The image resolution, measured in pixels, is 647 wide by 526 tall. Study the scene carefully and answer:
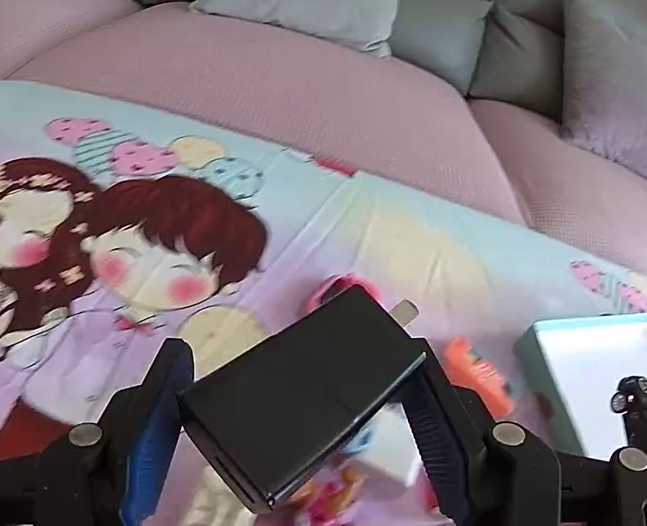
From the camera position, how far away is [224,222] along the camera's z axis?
35.9 centimetres

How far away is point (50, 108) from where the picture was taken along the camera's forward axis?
398mm

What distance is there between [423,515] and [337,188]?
30.9 centimetres

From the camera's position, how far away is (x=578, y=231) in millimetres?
600

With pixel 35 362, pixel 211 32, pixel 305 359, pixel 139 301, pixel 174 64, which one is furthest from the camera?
pixel 211 32

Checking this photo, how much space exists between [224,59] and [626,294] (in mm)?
647

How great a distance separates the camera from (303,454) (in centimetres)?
8.1

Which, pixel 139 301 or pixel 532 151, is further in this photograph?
pixel 532 151

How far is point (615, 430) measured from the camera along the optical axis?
1.042ft

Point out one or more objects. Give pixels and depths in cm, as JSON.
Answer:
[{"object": "black box", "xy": [305, 389], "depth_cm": 9.1}]

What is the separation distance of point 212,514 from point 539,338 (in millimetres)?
278

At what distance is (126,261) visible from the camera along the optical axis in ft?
0.976

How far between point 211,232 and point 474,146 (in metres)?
0.498

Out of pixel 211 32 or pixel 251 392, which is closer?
pixel 251 392

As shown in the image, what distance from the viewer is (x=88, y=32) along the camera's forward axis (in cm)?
59.7

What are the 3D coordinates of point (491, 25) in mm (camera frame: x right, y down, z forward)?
(423, -573, 943)

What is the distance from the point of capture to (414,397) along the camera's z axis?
103 millimetres

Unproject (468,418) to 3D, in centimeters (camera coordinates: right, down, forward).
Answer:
(2.9, 3.1, 8.1)
